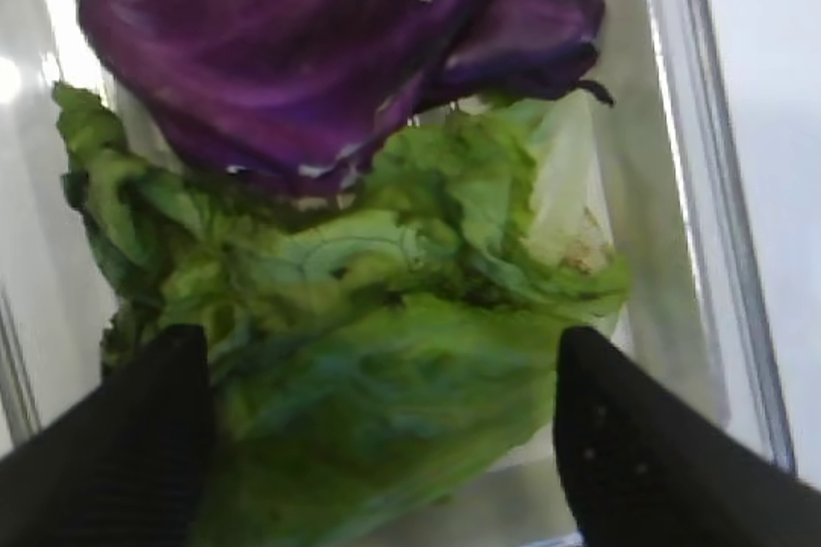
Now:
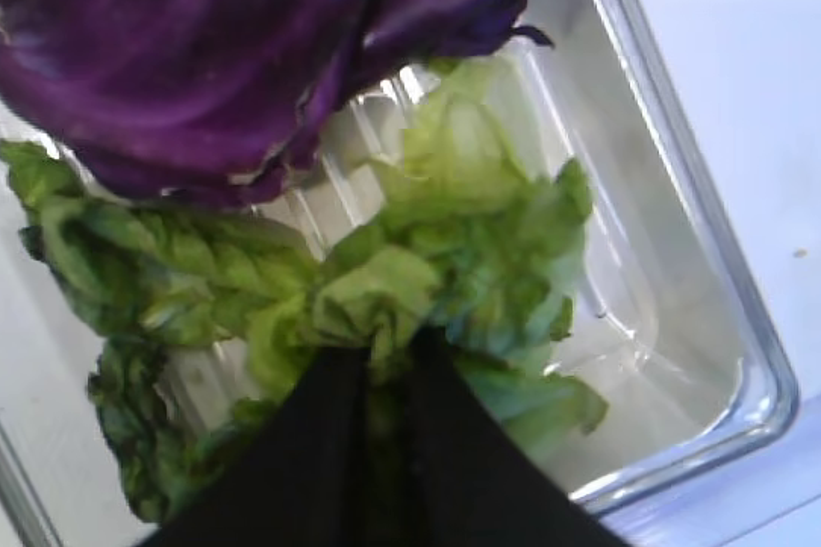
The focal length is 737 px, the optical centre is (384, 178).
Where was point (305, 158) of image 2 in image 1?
[367, 163]
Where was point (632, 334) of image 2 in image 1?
hidden
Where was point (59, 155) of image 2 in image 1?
[116, 107]
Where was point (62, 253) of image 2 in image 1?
[111, 210]
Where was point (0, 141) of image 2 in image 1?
[60, 83]
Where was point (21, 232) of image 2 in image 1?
[64, 177]
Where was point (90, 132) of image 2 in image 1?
[177, 97]
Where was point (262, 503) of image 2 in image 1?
on the gripper
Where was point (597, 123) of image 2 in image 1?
[631, 184]
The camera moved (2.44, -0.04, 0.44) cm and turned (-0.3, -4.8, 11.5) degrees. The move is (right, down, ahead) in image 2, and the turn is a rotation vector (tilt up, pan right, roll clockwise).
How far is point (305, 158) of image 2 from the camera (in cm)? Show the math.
Same point in image 1: (367, 163)
Lens distortion: small
With the camera's turn undone = (367, 163) rotated by (0.3, 4.8, -11.5) degrees = (425, 157)
Parallax in x = 425 - 305 = 120 px
Pixels from centre = 425 - 384 = 41 px
Depth = (focal length × move right - pixels from centre × move ahead) / parallax = (737 × 2.44 - 41 × 0.44) / 120 = (1798.28 - 18.04) / 120 = 1780.24 / 120 = 14.8 cm
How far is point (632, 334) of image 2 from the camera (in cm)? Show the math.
Same point in image 1: hidden, so can't triangulate
Depth ≈ 18.3 cm
